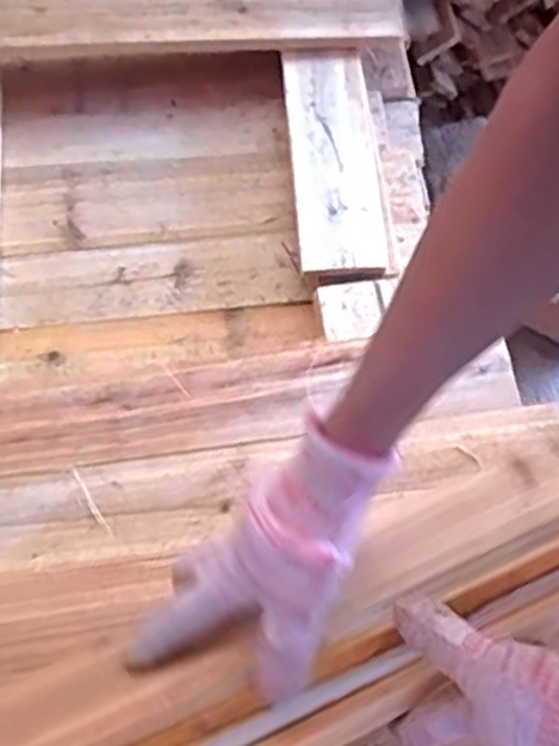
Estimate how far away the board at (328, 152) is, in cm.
72.8
